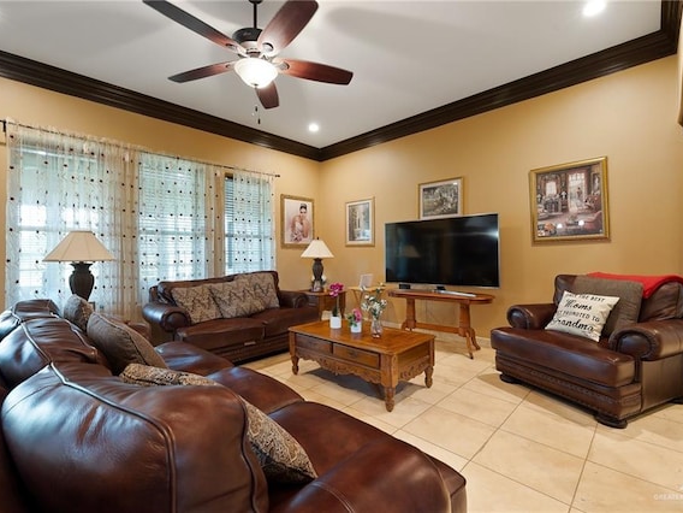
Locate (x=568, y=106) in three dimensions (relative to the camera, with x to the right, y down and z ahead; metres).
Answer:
(2.30, -1.52, 3.44)

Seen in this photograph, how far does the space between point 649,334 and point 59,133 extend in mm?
5159

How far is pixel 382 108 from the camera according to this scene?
4271 mm

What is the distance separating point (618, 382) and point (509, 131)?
279cm

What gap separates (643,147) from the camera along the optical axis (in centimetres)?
304

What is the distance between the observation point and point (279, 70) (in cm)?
255

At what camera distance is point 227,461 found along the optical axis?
58 centimetres

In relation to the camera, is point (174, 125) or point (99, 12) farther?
point (174, 125)

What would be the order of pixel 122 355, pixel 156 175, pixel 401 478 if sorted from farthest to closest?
pixel 156 175 > pixel 122 355 > pixel 401 478

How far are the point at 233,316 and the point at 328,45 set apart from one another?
290 centimetres

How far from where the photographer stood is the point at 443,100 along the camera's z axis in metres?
4.09

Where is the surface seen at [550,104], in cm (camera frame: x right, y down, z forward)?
(219, -160, 354)

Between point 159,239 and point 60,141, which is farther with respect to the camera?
point 159,239

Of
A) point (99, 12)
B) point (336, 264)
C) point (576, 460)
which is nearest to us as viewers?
point (576, 460)

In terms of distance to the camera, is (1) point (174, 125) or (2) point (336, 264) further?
(2) point (336, 264)

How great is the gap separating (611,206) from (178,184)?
184 inches

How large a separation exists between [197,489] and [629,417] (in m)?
2.82

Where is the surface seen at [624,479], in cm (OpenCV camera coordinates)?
(143, 112, 171)

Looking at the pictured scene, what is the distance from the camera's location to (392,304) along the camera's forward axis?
4946 millimetres

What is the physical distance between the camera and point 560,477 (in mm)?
1740

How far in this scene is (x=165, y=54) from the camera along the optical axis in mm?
3029

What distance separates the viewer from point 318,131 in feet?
16.3

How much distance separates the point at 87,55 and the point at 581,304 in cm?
482
